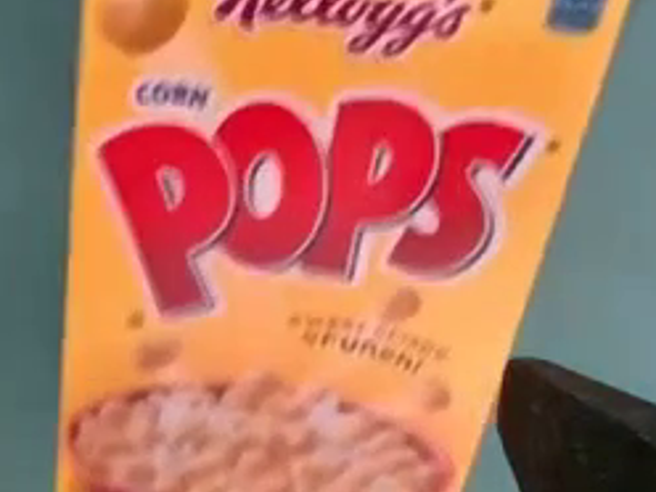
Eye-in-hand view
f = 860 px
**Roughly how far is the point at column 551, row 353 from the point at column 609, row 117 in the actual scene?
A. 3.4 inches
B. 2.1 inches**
B

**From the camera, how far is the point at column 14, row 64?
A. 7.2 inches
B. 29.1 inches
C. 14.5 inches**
A

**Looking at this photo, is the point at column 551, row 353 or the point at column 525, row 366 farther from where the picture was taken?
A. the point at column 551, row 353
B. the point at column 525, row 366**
A

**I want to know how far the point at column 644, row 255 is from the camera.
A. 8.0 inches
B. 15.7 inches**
A

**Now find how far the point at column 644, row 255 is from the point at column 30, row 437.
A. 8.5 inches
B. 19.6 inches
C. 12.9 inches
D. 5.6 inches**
D

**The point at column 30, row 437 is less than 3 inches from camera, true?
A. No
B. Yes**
A

